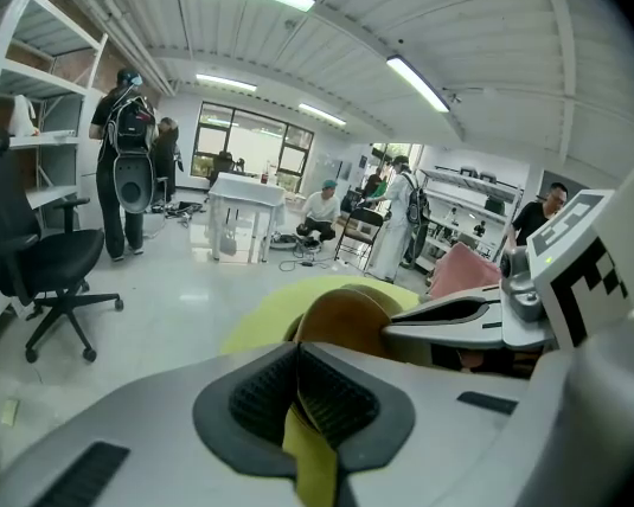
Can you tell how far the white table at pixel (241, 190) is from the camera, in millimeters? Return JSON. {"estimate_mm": 1403}
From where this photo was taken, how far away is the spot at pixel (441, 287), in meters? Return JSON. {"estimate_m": 1.420}
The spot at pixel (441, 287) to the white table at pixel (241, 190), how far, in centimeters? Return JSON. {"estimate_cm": 191.7}
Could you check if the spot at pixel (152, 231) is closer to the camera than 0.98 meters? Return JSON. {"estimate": false}
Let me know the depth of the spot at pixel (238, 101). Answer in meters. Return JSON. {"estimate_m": 3.767}
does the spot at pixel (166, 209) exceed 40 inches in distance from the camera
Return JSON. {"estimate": true}
